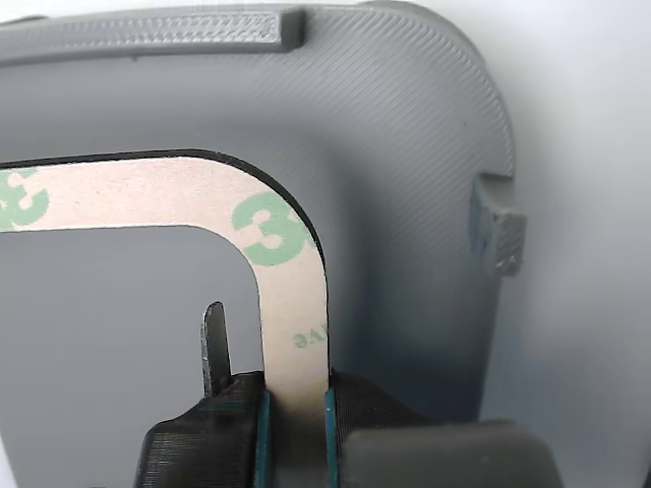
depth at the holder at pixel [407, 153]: 5 in
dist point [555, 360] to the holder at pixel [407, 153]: 4 in
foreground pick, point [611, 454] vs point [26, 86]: Point [26, 86]
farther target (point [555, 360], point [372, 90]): Point [555, 360]
